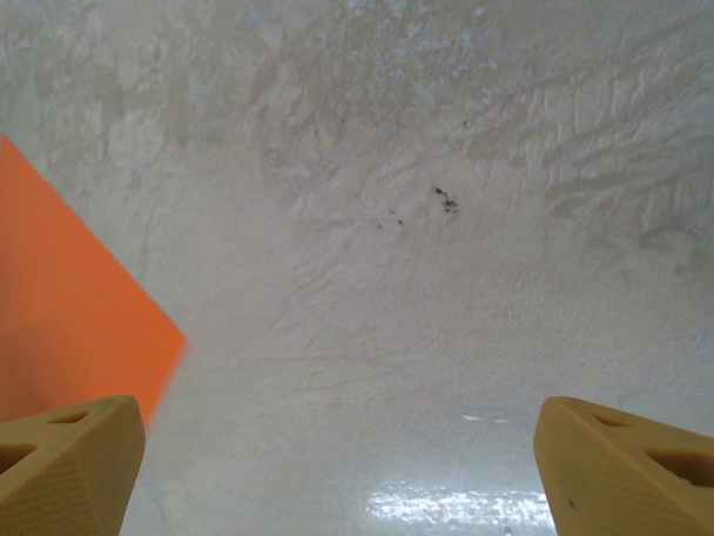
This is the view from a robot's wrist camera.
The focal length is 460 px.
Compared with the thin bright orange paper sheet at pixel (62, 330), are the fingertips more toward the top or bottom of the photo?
Bottom.
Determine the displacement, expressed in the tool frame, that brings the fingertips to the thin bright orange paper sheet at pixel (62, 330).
Left by 6.5in, down by 3.7in and forward by 6.0in.
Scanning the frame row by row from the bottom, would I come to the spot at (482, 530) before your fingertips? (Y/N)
Y.
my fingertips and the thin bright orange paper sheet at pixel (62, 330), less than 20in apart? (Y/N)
Y.
